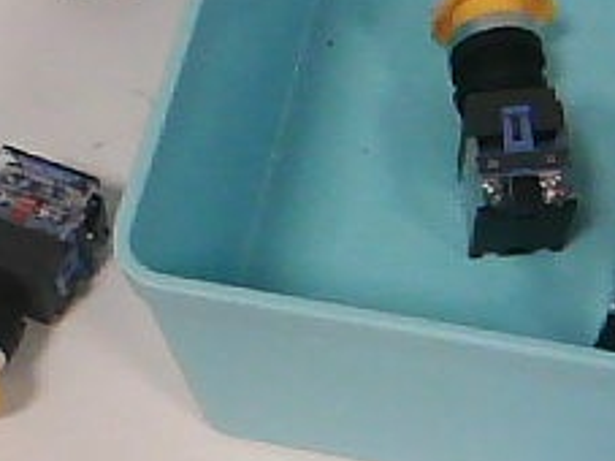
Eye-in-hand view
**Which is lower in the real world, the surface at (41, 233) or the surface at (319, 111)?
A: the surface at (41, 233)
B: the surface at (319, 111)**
B

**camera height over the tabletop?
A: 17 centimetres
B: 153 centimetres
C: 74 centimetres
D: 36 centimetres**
D

